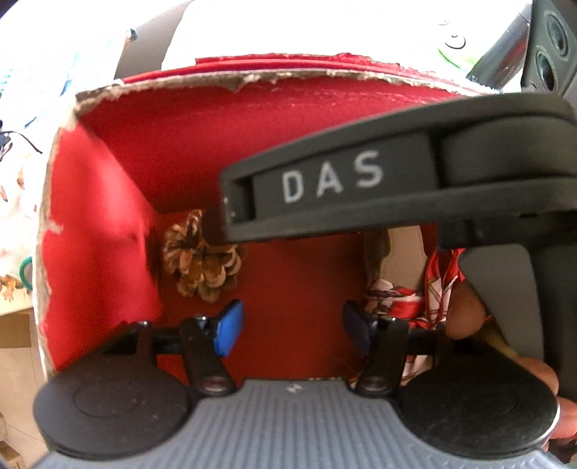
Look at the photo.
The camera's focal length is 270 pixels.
Looking through the camera, pixel (400, 83) is about 9.0 centimeters away.
Between pixel (185, 247) and pixel (391, 261), the one closer to the camera is pixel (185, 247).
From the lens, pixel (273, 286) is about 18.9 centimeters away.
Between pixel (261, 139) and pixel (144, 151), the distance is 5.7 centimeters.
